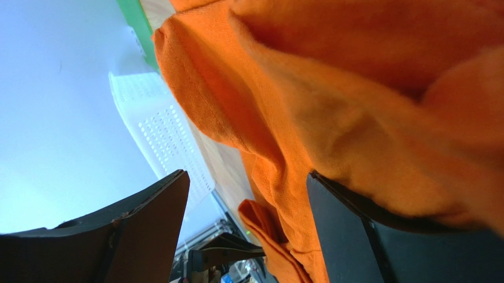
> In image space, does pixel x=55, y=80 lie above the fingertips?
Yes
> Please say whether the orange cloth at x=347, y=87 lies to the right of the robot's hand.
Yes
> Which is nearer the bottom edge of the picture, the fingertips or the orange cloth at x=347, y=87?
The fingertips
